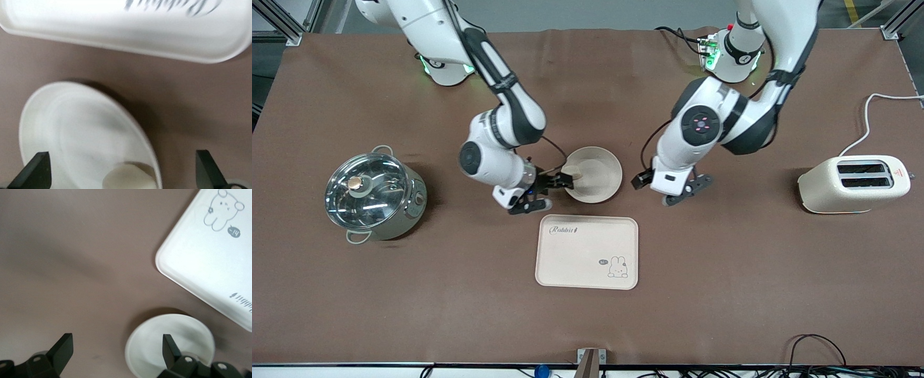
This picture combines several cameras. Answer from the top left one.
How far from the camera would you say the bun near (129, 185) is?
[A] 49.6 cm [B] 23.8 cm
[B]
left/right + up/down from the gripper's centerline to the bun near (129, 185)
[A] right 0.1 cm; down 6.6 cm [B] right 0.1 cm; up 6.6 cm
[A]
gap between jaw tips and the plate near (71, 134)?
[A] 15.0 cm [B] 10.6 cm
[A]
